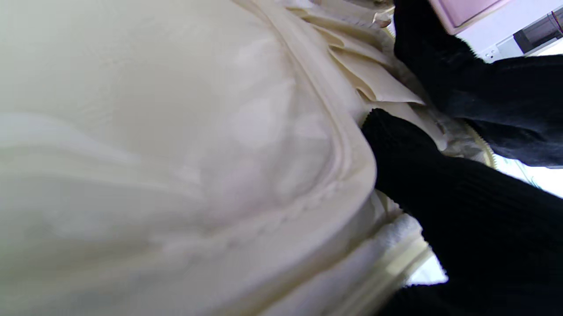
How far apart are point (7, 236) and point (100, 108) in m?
0.036

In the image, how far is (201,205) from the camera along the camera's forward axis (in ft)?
0.225

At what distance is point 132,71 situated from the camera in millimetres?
73

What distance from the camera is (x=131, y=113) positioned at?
0.228 feet

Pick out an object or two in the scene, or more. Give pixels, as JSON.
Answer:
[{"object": "pink box", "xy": [466, 11]}, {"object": "cream bag", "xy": [177, 153]}]

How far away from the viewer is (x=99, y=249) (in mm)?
56

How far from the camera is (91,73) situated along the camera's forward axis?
6.8 cm

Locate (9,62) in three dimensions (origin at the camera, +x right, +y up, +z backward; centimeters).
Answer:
(-7.2, 2.4, -6.1)

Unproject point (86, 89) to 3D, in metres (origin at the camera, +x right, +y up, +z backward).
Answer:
(-0.056, 0.019, -0.067)

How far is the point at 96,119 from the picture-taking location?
0.066m

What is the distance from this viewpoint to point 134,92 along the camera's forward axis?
0.072 meters

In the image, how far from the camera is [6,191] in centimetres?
5.2

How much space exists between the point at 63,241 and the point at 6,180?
19mm
